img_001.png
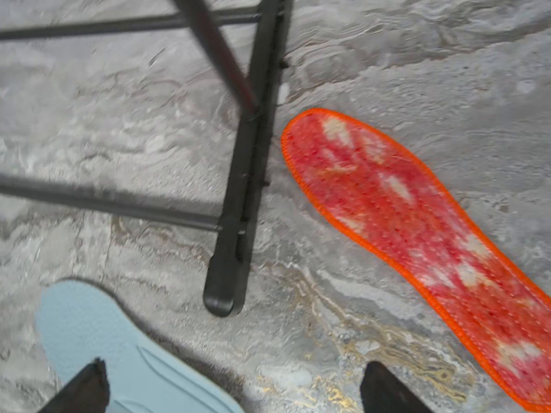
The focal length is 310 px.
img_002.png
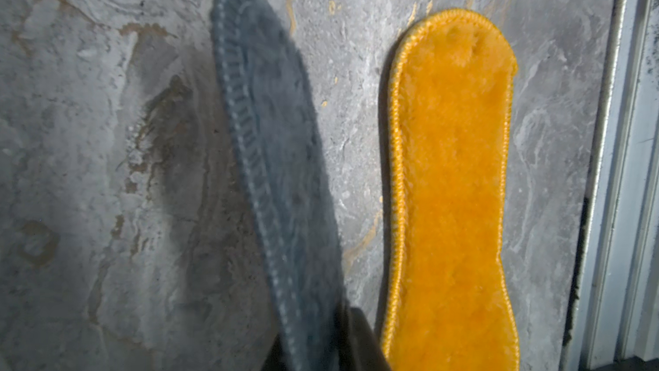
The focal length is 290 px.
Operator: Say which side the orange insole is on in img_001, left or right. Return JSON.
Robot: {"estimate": "right"}
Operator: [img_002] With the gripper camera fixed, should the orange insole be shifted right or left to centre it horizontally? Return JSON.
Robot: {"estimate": "left"}
